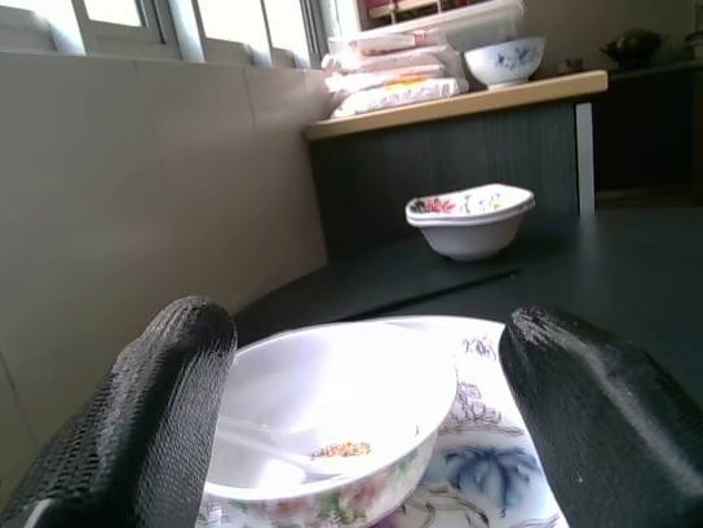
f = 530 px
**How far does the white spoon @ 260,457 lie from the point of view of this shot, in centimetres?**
25.4

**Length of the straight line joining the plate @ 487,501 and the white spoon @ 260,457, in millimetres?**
108

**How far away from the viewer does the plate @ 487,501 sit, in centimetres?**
22.3

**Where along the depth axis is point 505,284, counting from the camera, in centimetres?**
49.1

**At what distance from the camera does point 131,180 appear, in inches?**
16.7

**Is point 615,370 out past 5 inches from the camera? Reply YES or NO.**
NO

